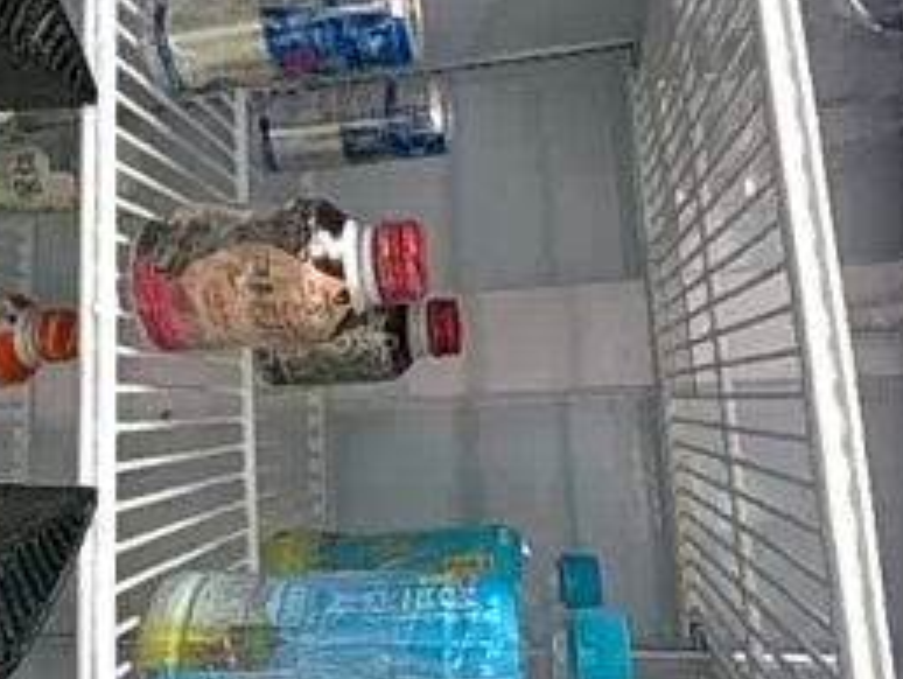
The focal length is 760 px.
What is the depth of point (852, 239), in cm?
57.6
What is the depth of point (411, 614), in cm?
30.6
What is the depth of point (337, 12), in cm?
35.1
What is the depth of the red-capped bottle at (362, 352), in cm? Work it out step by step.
Physical size ≈ 12.8 cm
Edges: (272, 384), (460, 319)
Apparent size = √((460 - 272)² + (384 - 319)²) = 199 px
Depth = focal length × physical size / apparent size = 760 × 12.8 / 199 = 48.9 cm
